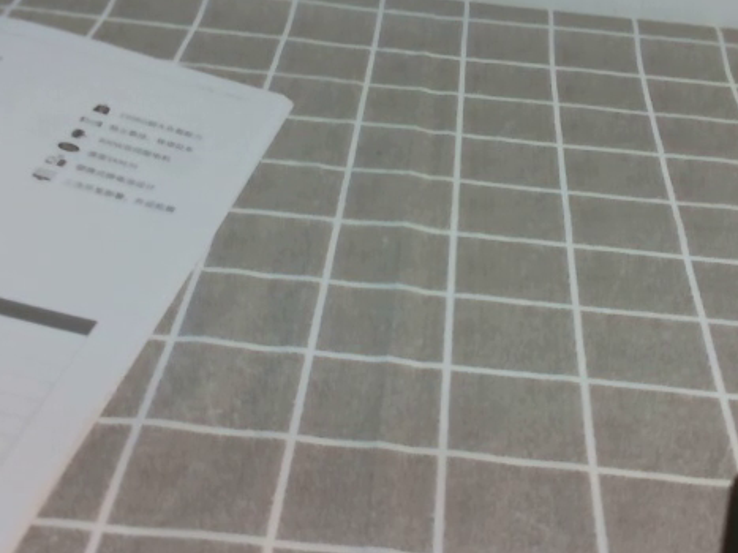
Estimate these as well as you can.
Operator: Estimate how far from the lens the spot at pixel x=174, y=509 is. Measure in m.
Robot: 0.276 m
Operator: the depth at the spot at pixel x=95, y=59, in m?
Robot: 0.462 m
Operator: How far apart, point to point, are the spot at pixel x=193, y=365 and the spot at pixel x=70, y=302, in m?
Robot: 0.052 m
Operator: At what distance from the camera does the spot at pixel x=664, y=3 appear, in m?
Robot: 0.543 m
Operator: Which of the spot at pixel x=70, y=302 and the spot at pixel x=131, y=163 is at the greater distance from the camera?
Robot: The spot at pixel x=131, y=163
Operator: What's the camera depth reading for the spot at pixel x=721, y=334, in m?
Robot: 0.349 m
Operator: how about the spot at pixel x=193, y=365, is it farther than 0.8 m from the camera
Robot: No
